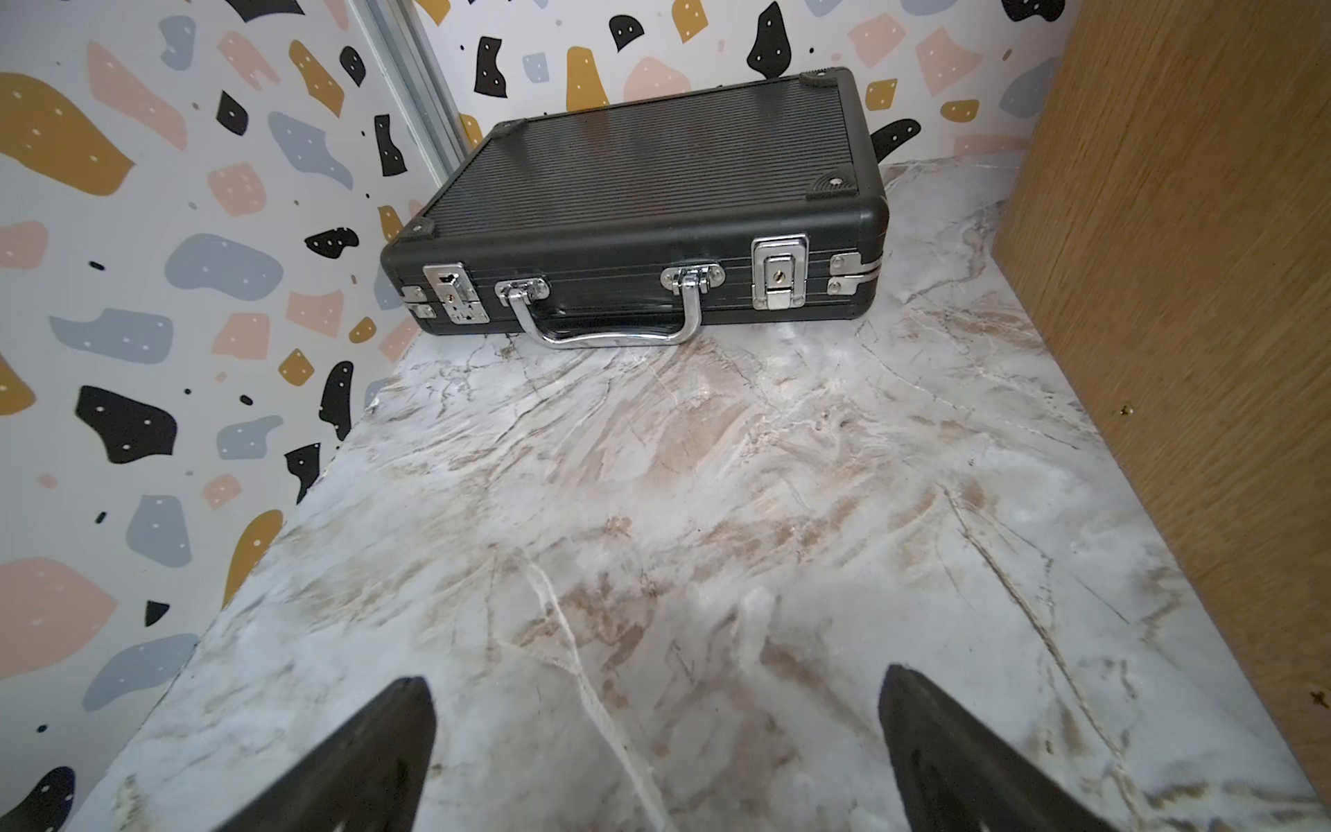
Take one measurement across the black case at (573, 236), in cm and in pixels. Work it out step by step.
Physical size: about 29.6 cm
Endpoints: (384, 268), (882, 186)
Apparent size = sqrt((882 - 384)^2 + (268 - 186)^2) = 505 px
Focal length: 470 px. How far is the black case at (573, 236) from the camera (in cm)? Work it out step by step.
Depth = focal length * physical size / apparent size = 470 * 29.6 / 505 = 27.5 cm
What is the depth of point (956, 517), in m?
0.190
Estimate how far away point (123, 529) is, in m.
0.253
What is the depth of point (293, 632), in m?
0.217
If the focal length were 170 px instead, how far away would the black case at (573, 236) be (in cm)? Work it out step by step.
Depth = focal length * physical size / apparent size = 170 * 29.6 / 505 = 10.0 cm
